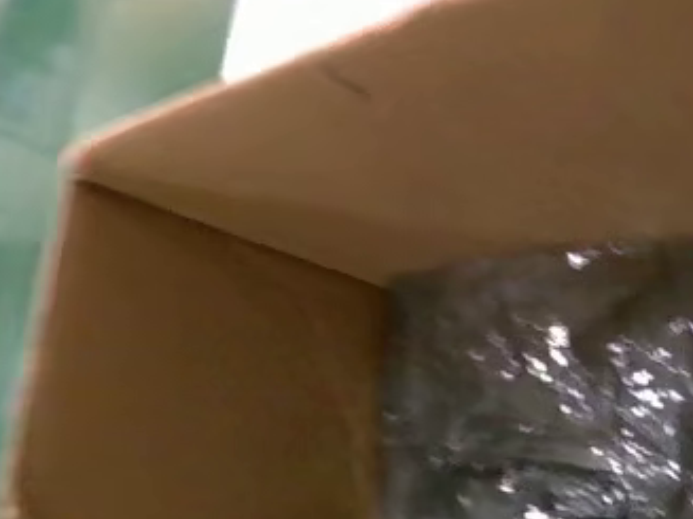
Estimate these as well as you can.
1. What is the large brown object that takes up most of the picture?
It is an open cardboard box.
2. Taking depth into account, what's the distance between the bag at (592, 490) and the spot at pixel (126, 60)? (in cm) Just the number.
228.1
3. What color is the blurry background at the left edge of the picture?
Pale green
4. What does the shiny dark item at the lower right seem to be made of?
Plastic film or sheeting
